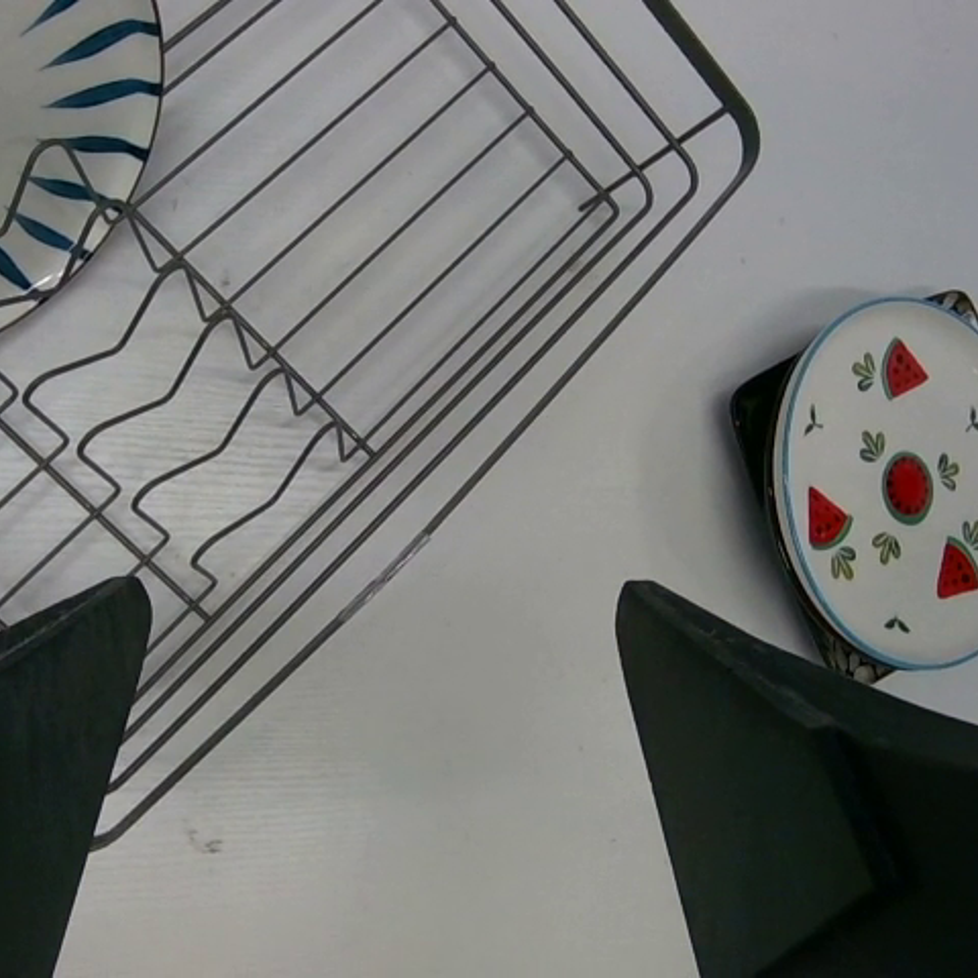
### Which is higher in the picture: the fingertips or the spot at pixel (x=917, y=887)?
the fingertips

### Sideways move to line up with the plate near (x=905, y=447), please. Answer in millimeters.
right 282

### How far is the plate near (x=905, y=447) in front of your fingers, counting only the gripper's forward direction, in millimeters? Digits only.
224

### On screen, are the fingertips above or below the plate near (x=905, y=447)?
below

